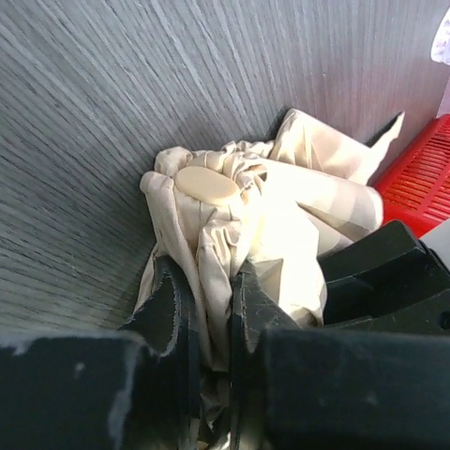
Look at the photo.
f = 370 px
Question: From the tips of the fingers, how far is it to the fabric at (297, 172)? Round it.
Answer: 7 cm.

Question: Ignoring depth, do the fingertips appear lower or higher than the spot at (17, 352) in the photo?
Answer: Higher.

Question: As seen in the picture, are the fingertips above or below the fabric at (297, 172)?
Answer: Below.

